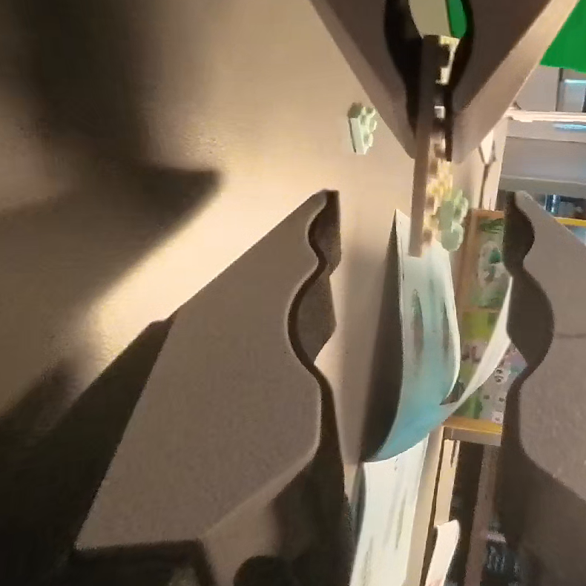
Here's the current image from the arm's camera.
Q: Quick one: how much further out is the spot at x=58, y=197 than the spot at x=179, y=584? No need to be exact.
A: 3 cm, approximately.
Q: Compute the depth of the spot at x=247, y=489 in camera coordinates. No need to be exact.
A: Close to 7 cm.
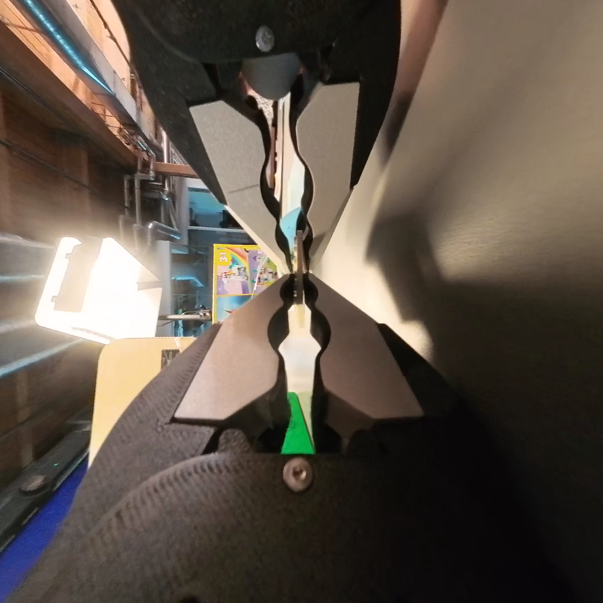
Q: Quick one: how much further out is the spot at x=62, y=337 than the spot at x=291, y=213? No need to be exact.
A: 235 cm, approximately.
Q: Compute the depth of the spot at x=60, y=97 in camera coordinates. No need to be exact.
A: Close to 276 cm.
